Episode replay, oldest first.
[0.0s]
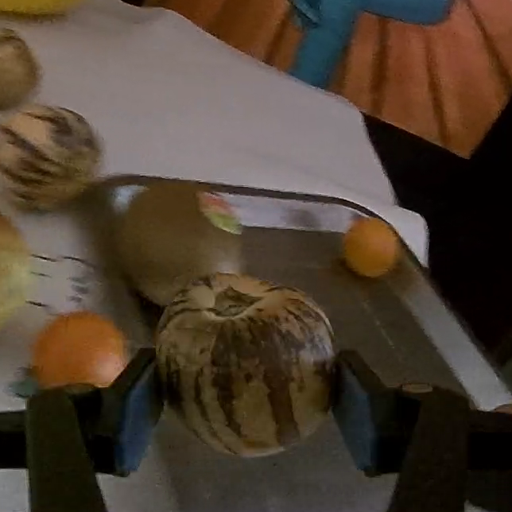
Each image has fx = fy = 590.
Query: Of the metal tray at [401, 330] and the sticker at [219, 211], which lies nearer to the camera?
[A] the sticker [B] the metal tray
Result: A
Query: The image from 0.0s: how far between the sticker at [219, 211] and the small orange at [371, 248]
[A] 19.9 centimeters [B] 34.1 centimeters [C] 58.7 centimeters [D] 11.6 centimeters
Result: D
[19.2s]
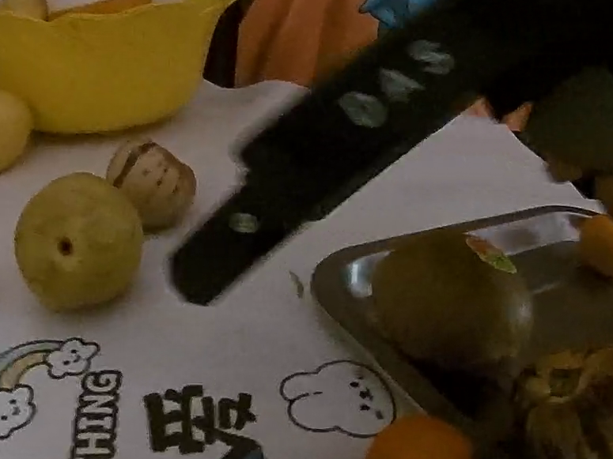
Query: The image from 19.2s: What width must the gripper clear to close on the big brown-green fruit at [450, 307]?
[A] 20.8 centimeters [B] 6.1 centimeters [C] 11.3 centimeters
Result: B
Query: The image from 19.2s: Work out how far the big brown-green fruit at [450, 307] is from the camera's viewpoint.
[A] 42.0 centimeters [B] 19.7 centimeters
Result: B
